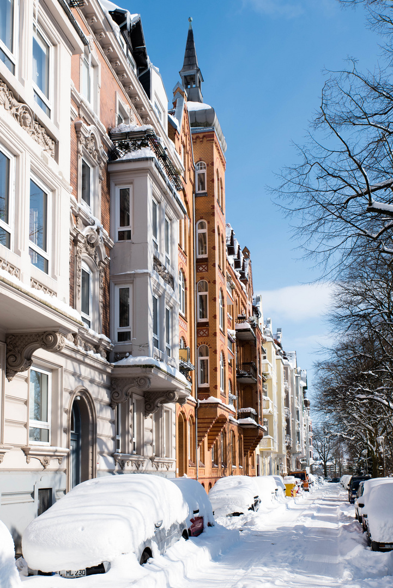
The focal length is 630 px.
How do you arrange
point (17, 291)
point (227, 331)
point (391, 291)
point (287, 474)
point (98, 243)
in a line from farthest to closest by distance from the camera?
1. point (287, 474)
2. point (227, 331)
3. point (391, 291)
4. point (98, 243)
5. point (17, 291)

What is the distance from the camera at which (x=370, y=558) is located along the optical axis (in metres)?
11.9

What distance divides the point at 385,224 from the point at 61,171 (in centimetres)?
668

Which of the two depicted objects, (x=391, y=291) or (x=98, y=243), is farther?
(x=391, y=291)

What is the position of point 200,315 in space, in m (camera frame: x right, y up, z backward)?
(0.21, -1.19, -34.75)

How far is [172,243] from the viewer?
2300cm

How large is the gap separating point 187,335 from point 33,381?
1809 centimetres

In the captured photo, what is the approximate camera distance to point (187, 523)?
40.0ft

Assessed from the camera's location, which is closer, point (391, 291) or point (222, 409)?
point (391, 291)

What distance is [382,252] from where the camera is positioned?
12.1 meters

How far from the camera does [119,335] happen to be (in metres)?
18.5

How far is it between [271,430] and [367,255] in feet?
185

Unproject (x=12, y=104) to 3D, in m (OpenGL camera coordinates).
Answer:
(-3.26, 3.36, -11.18)

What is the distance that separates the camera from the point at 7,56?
11203 millimetres

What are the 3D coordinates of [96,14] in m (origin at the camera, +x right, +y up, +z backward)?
(-2.88, 8.09, -18.25)

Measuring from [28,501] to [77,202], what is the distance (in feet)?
24.4

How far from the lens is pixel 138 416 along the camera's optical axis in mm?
20281

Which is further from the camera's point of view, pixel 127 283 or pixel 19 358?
pixel 127 283

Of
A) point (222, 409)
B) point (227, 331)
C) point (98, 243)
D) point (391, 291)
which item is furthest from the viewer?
point (227, 331)

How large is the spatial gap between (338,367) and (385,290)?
16668 millimetres

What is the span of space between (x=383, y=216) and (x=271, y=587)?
7.14m

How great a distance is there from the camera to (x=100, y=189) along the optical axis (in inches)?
714

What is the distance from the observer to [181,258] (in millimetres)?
30422
